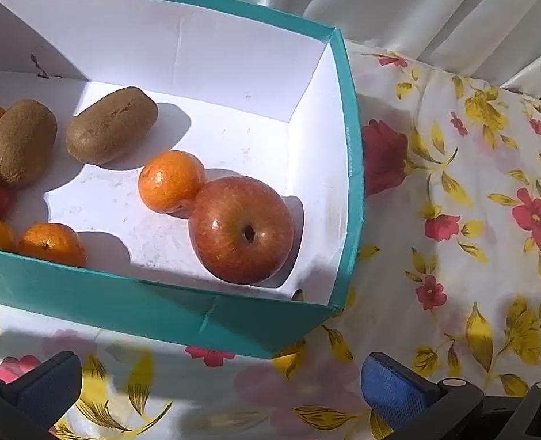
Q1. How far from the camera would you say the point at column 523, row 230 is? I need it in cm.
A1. 39.6 cm

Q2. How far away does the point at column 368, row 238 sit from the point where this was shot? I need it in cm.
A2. 33.1 cm

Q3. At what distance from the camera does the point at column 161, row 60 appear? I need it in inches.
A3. 12.4 in

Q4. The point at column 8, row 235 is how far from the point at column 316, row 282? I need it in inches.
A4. 7.6 in

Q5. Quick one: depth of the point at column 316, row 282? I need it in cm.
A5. 22.7 cm

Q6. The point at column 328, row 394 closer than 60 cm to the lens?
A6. yes

